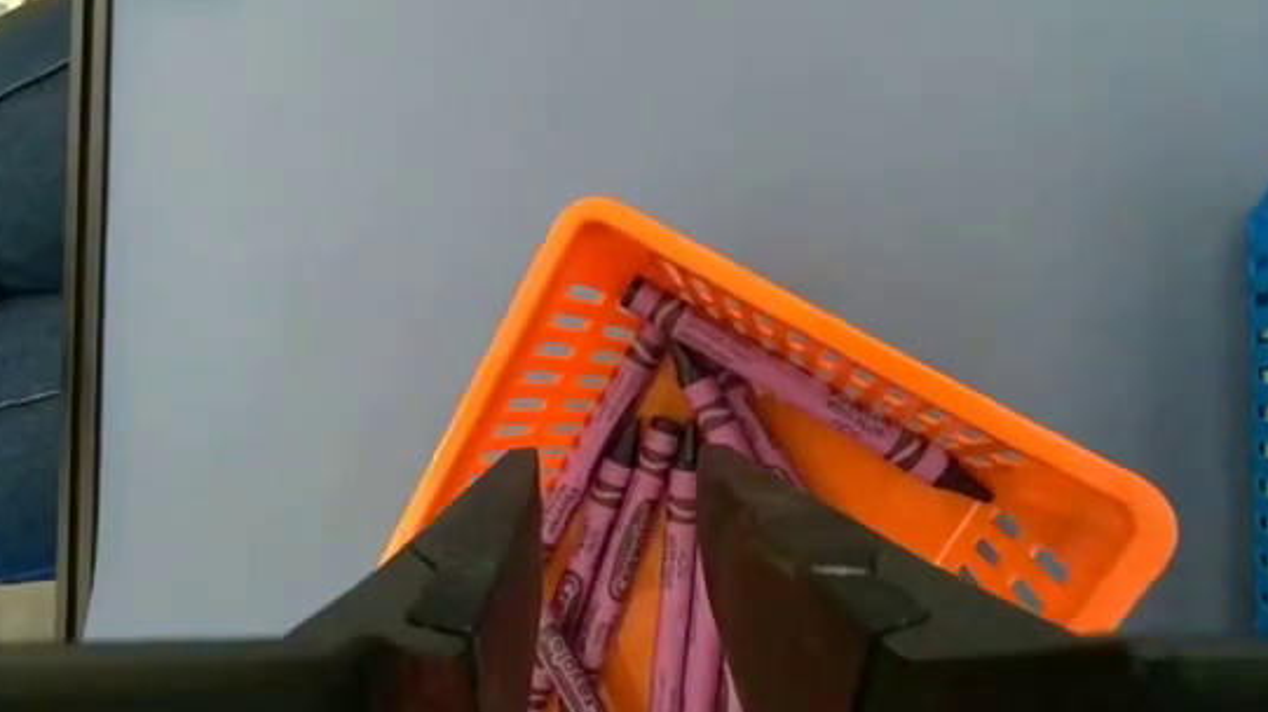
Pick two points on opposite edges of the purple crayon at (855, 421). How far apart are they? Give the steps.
Real span ≈ 9.0 cm
Edges: (626, 290), (990, 498)
Apparent span = sqrt((990 - 626)^2 + (498 - 290)^2) = 419 px
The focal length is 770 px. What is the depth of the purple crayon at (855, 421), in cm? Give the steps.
Distance from the camera = focal length * real span / apparent span = 770 * 9.0 / 419 = 16.5 cm
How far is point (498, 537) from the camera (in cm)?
7.6
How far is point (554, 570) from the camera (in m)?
0.207
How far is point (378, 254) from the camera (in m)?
0.233
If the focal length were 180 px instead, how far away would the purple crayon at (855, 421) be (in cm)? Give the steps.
Distance from the camera = focal length * real span / apparent span = 180 * 9.0 / 419 = 3.9 cm
